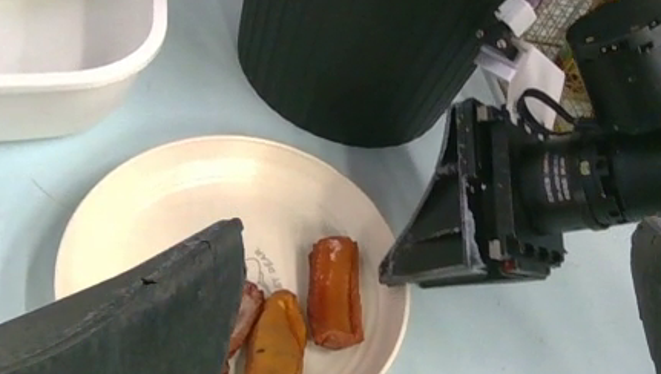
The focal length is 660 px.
**Pixel x=330, y=161 — depth?**
50.6 centimetres.

**Pixel x=513, y=192 — depth?**
35.9 centimetres.

**Pixel x=483, y=256 — depth?**
36.7 centimetres.

**Pixel x=289, y=299 — depth?**
40.3 centimetres.

**Pixel x=511, y=267 — depth?**
36.2 centimetres.

**Pixel x=144, y=318 — depth?**
10.6 centimetres.

**Give the depth of pixel x=217, y=287 relative to the camera.**
13.7 centimetres.

**Calculate the distance from pixel x=483, y=256 to pixel x=511, y=267.**
1.7 centimetres.

